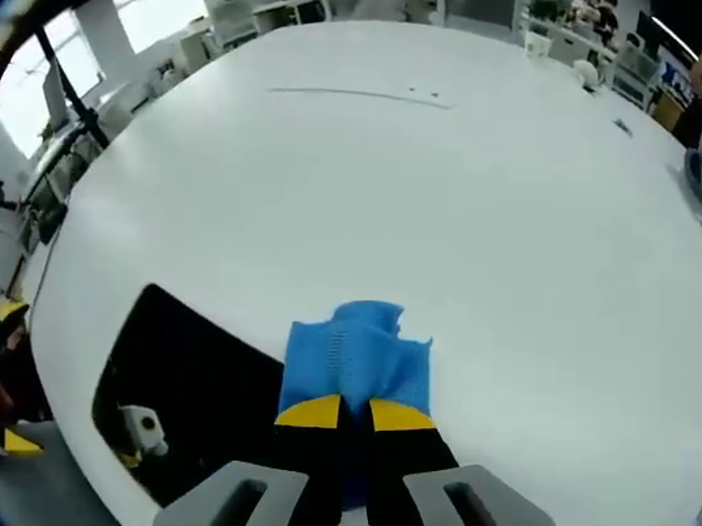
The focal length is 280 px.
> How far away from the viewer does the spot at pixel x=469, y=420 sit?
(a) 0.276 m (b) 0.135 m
b
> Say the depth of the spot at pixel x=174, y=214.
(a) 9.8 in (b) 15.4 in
a
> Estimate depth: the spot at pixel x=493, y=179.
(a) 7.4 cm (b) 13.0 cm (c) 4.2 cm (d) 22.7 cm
d
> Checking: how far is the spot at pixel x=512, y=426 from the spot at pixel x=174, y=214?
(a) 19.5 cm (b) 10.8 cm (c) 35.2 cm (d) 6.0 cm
c
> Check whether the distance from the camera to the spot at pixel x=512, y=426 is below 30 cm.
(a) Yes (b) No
a
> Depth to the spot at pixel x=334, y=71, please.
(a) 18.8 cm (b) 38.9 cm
b
